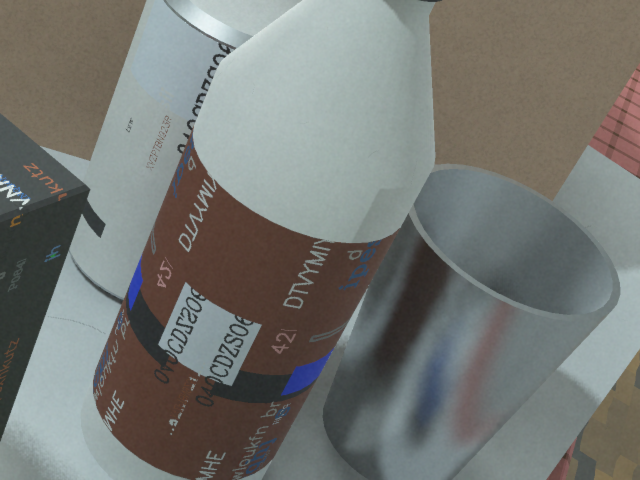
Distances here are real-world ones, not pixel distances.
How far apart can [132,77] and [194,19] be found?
3.8cm

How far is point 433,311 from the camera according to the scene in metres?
0.376

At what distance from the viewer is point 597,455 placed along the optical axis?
6.353 ft

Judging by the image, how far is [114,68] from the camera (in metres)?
0.485

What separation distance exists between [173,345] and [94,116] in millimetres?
181

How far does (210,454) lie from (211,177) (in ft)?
0.310

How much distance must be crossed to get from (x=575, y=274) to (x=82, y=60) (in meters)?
0.216

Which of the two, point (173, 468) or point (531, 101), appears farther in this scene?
point (531, 101)

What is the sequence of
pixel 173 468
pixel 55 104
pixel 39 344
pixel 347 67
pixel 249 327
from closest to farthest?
pixel 347 67
pixel 249 327
pixel 173 468
pixel 39 344
pixel 55 104

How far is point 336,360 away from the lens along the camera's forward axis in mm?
471

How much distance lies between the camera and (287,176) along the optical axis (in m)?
0.307

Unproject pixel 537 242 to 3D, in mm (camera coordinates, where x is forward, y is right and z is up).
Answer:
(430, 79, -1)

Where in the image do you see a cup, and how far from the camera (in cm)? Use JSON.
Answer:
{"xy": [458, 333], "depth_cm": 37.4}

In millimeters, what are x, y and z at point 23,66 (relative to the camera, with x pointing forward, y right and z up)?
(482, -121, 71)

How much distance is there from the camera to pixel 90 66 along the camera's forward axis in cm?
48.4

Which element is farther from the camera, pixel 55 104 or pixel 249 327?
pixel 55 104

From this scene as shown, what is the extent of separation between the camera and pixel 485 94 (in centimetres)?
50.2

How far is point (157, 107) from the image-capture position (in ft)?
1.314
